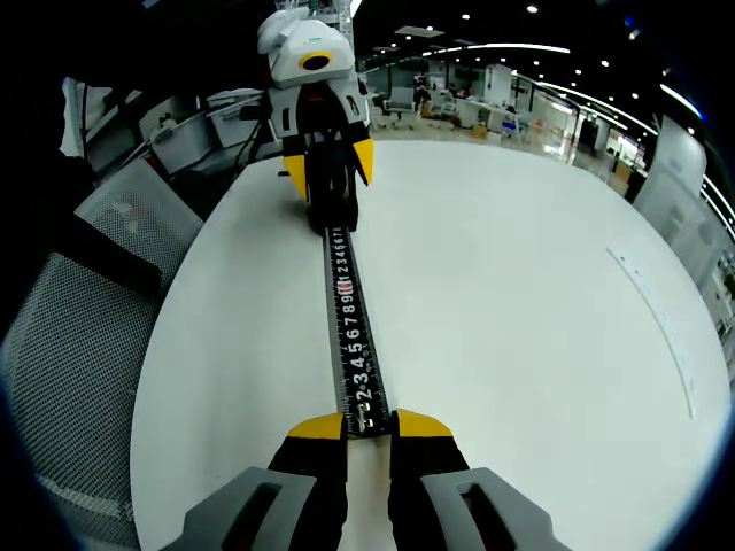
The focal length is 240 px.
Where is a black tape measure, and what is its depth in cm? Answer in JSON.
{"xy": [365, 410], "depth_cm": 11.8}
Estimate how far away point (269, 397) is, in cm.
13.5
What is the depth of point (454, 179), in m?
0.327
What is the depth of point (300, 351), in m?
0.156
